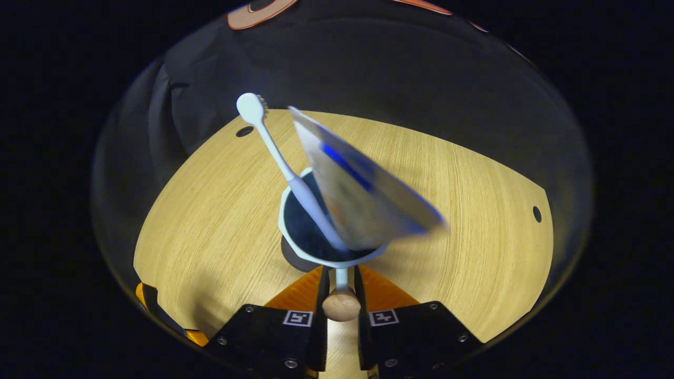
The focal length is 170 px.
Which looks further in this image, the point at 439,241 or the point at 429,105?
the point at 429,105

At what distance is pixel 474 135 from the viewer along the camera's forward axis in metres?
0.280

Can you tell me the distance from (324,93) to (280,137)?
17.9 cm

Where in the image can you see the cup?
(281, 218)

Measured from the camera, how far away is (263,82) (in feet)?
1.189

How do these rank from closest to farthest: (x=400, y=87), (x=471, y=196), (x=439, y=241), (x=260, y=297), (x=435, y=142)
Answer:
(x=260, y=297), (x=439, y=241), (x=471, y=196), (x=400, y=87), (x=435, y=142)

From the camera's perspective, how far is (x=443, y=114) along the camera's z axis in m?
0.283

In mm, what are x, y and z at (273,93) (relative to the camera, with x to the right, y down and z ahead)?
(-196, -347, 399)

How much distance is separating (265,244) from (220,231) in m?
0.083

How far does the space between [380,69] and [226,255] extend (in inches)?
17.71

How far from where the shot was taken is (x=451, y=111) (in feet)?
0.870

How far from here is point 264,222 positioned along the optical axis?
0.685ft

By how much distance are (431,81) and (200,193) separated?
1.672ft

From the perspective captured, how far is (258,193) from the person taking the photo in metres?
0.239

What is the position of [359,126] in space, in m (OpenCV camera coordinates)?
(0.049, -0.182, 0.366)

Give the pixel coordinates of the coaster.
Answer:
[291,258]

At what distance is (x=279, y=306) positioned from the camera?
76 millimetres

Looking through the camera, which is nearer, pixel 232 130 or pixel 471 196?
pixel 471 196

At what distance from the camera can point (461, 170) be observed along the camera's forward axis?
0.916ft
